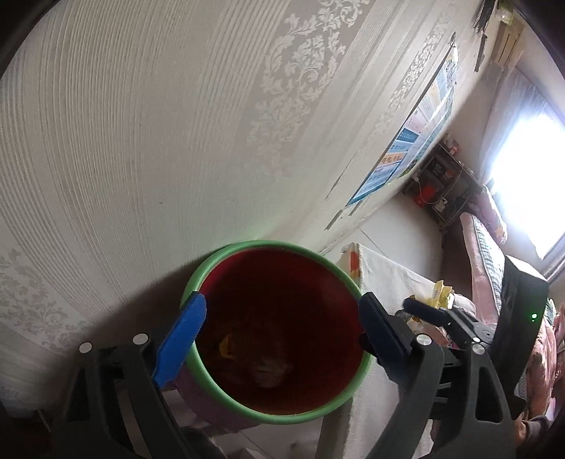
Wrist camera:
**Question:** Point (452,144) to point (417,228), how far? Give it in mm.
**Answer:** About 1214 mm.

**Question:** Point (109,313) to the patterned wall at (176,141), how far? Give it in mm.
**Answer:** About 203 mm.

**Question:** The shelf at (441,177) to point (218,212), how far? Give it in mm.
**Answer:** About 2577 mm.

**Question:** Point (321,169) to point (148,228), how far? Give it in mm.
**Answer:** About 238 mm.

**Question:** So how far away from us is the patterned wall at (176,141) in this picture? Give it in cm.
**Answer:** About 11.4 cm.

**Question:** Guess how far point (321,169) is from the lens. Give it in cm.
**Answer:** About 29.8 cm.

